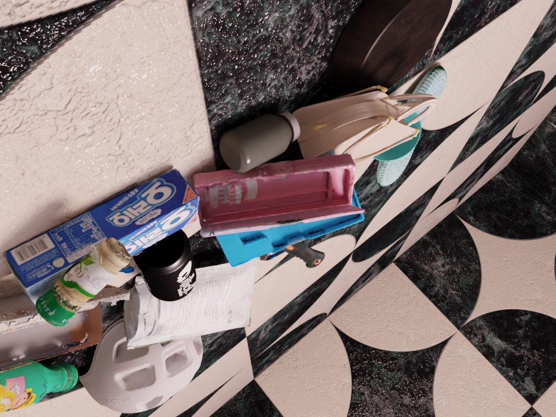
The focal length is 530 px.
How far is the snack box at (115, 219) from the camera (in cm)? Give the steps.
Opposite edges: (16, 279), (194, 191)
True span ≈ 24.1 cm
Span in pixels = √((194 − 16)² + (279 − 191)²) = 199 px
Distance from the camera = focal length × true span / span in pixels = 530 × 24.1 / 199 = 64.2 cm
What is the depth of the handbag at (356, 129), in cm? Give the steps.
Opposite edges: (298, 142), (437, 102)
True span ≈ 22.7 cm
Span in pixels = √((437 − 298)² + (142 − 102)²) = 145 px
Distance from the camera = focal length × true span / span in pixels = 530 × 22.7 / 145 = 83.0 cm
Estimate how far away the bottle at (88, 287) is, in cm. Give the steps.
Opposite edges: (44, 319), (122, 244)
True span ≈ 11.9 cm
Span in pixels = √((122 − 44)² + (319 − 244)²) = 108 px
Distance from the camera = focal length × true span / span in pixels = 530 × 11.9 / 108 = 58.4 cm
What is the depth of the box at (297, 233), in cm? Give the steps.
Opposite edges: (218, 243), (363, 220)
True span ≈ 23.9 cm
Span in pixels = √((363 − 218)² + (243 − 220)²) = 147 px
Distance from the camera = focal length × true span / span in pixels = 530 × 23.9 / 147 = 86.2 cm
